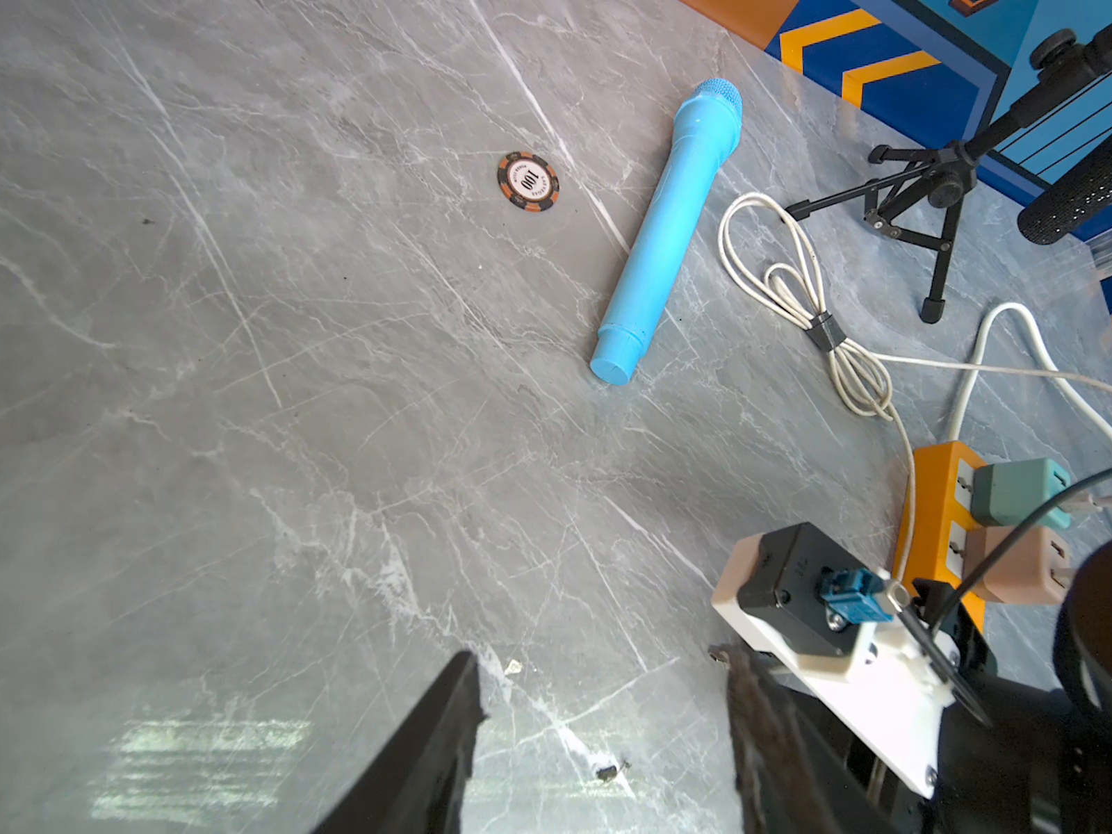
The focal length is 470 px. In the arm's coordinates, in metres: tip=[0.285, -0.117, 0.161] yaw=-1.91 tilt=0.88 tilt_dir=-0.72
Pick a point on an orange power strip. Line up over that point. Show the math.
Orange power strip: at (936, 499)
Spot straight below the gripper: (480, 620)
Offset right in the picture ≈ 0.310 m
Offset up in the picture ≈ 0.068 m
Picture right, in the arm's axes = (cos(yaw), sin(yaw)) = (cos(-1.91), sin(-1.91)) = (-0.333, -0.943)
Picture up, in the arm's axes = (-sin(yaw), cos(yaw)) = (0.943, -0.333)
Move = offset right * picture right + offset up * picture up = 0.310 * (-0.333, -0.943) + 0.068 * (0.943, -0.333) = (-0.039, -0.315) m
Goal = tip + move = (0.285, -0.117) + (-0.039, -0.315) = (0.246, -0.432) m
Length of the move = sqrt((-0.039)^2 + (-0.315)^2) = 0.317 m
Lined up before moving (within 0.02 m)? 0.317 >= 0.02, so no
